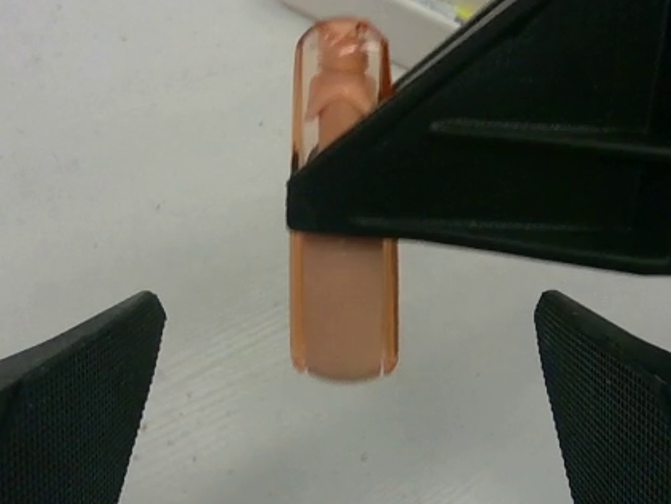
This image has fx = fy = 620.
The distance from the spot at pixel (670, 413) to the white counter at (48, 88) is 42.6cm.
Given the spot at pixel (94, 488) and the white counter at (48, 88), the farther one from the lens is the white counter at (48, 88).
The estimated distance from the spot at pixel (346, 193) to the spot at pixel (27, 107) is 35.0cm.
The camera sees the spot at pixel (27, 107) at a depth of 40.6cm.
The direct distance between the spot at pixel (447, 157) and the spot at pixel (612, 313) works out to 36.7cm.
